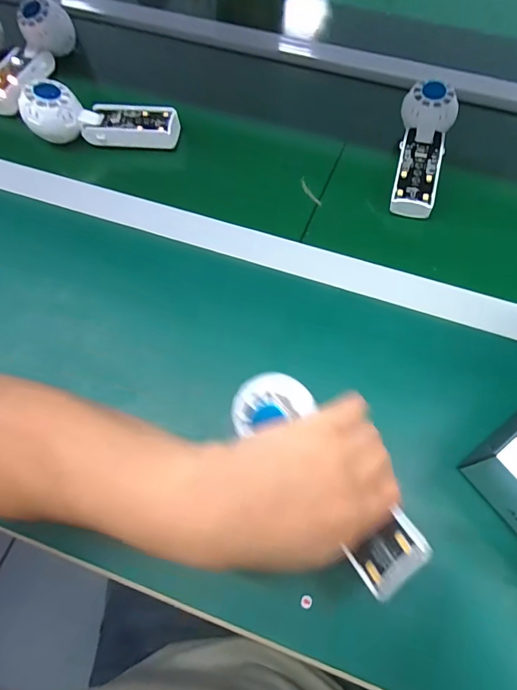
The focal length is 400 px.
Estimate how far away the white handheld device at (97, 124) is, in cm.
48.1
